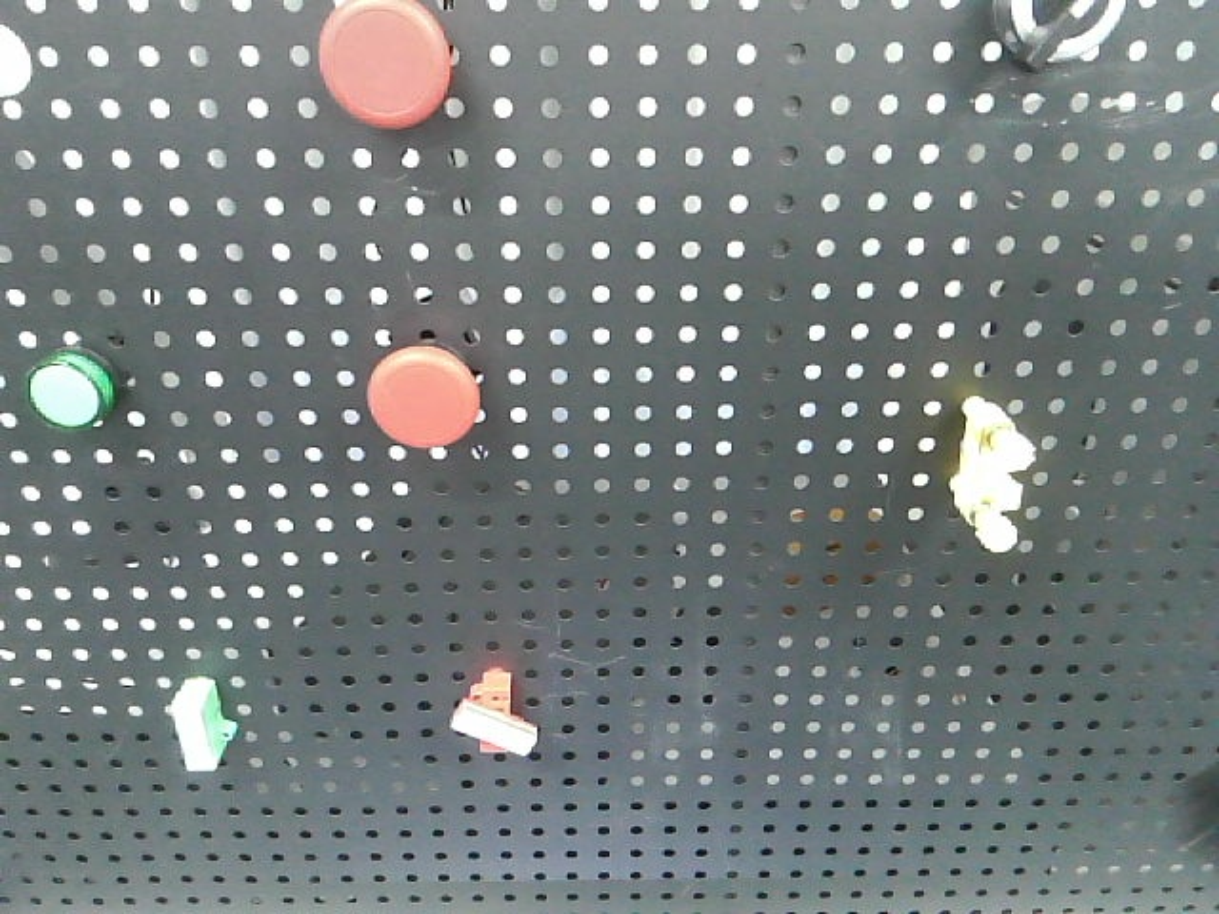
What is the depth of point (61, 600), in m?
0.389
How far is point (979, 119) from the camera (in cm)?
31.3
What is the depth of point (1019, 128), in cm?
31.5
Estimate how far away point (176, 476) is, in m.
0.367
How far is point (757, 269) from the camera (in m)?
0.332
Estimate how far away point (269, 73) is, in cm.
30.2
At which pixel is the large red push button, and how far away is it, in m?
(389, 65), 0.280 m
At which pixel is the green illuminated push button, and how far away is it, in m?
(71, 389), 0.333 m
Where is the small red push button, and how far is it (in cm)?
(421, 397), 32.6 cm
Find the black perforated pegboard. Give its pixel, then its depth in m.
(698, 456), 0.366 m
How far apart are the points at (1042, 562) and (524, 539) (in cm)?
21.6
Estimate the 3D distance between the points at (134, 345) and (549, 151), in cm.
16.7
